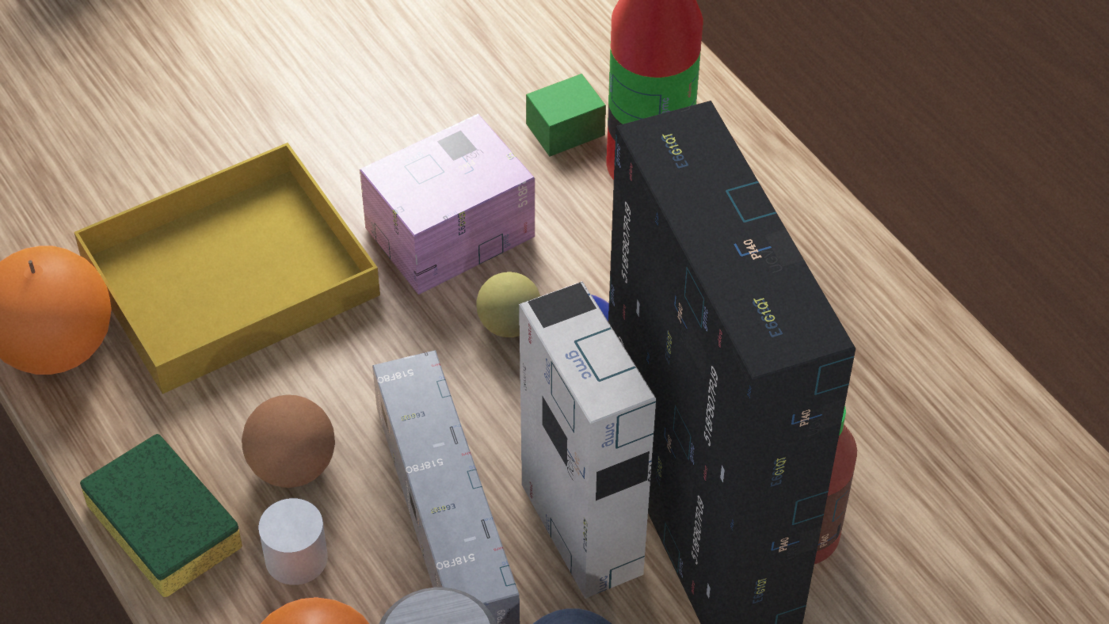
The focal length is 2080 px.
Estimate the distance between the camera and the tray. (Unit: centimetres) Answer: 140cm.
How much is the width of the tray? (Unit: centimetres) Answer: 17cm.
dist the ball near 504,302 to the tray near 227,266? (Unit: centimetres) Answer: 20cm.
